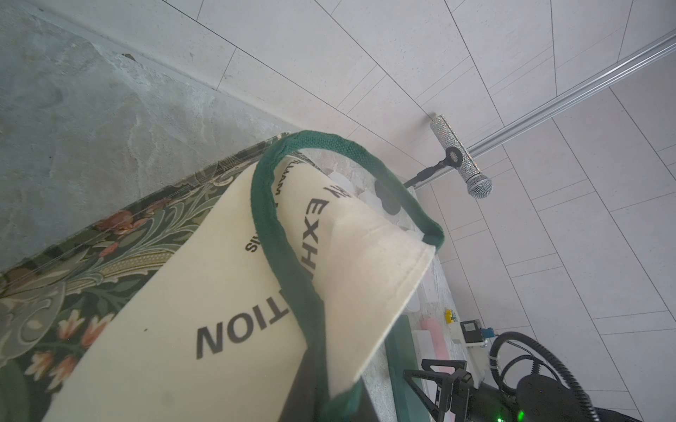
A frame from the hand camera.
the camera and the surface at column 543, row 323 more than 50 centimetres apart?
yes
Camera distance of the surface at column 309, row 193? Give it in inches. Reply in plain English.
From the lens, the surface at column 309, row 193 is about 5.4 inches away.
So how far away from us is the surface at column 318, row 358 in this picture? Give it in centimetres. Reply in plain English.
Looking through the camera, the surface at column 318, row 358 is about 7.9 centimetres away.
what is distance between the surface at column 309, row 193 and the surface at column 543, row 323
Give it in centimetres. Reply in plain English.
In the real scene, the surface at column 309, row 193 and the surface at column 543, row 323 are separated by 88.0 centimetres, point to point.
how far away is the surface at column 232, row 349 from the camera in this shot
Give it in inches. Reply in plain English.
The z-distance from the camera to the surface at column 232, row 349 is 4.2 inches.
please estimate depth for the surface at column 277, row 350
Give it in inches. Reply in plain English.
From where the picture was taken, the surface at column 277, row 350 is about 4.2 inches away.
